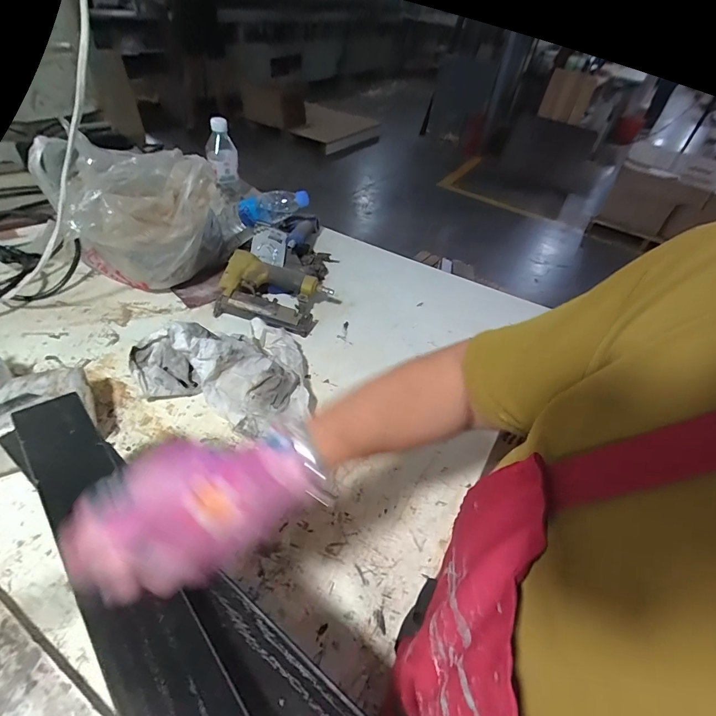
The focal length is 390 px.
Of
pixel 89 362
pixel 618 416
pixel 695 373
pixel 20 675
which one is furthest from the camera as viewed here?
pixel 89 362

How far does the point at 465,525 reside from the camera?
0.25 meters

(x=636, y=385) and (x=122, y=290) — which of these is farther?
(x=122, y=290)

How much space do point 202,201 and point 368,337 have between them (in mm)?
384

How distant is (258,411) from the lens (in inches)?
21.83

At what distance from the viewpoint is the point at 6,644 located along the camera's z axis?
349mm

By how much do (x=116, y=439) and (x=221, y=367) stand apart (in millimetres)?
164

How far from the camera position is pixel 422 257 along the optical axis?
2046 millimetres

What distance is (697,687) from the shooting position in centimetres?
13.5

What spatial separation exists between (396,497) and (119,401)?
419mm

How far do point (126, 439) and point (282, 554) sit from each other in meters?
0.27

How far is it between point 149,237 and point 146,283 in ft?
0.33

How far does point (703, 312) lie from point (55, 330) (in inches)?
32.91

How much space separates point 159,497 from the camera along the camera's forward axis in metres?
0.23

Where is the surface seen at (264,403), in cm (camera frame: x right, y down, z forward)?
(-13.7, 6.6, 58.0)

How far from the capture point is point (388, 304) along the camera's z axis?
31.79 inches

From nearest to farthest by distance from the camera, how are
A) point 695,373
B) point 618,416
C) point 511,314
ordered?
point 695,373 → point 618,416 → point 511,314

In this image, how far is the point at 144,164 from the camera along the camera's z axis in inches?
27.47

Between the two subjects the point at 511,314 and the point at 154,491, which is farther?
the point at 511,314

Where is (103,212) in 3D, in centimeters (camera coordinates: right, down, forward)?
(-41.7, -23.9, 64.5)

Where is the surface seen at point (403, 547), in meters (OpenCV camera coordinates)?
(0.053, 0.219, 0.456)

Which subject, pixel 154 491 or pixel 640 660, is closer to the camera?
pixel 640 660

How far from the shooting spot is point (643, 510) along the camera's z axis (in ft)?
0.55
